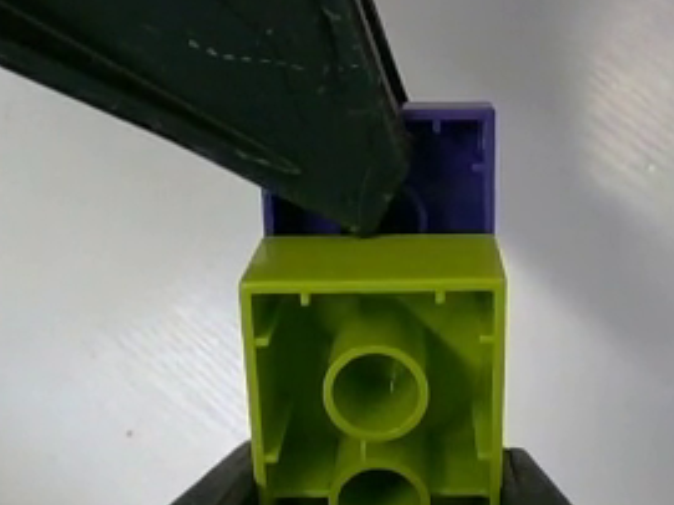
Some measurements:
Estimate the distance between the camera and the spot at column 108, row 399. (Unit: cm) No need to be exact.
34cm
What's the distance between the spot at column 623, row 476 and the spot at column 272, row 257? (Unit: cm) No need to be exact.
19cm
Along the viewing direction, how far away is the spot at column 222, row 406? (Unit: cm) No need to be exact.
32cm
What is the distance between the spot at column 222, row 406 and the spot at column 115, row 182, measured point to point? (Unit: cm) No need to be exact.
8cm
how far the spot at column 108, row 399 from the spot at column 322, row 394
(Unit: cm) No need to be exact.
24cm
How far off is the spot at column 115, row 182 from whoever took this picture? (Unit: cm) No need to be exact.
33cm
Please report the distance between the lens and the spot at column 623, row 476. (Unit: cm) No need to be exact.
28cm
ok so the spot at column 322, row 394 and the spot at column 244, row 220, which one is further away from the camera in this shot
the spot at column 244, row 220
